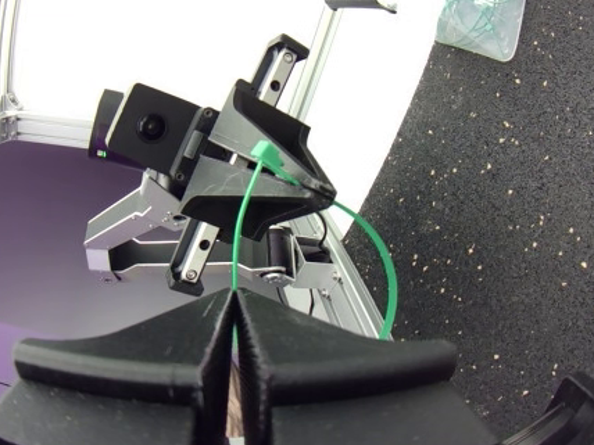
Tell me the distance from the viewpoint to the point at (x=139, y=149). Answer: About 0.162 m.
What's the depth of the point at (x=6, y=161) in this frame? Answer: About 1.148 m.
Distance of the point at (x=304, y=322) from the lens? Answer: About 0.071 m.
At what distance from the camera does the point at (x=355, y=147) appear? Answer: About 0.550 m.
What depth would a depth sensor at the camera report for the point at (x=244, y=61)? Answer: About 0.670 m.
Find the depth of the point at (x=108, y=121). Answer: About 0.194 m.
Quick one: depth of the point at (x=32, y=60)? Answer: About 0.478 m.
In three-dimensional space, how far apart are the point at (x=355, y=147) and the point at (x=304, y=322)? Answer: About 0.515 m.
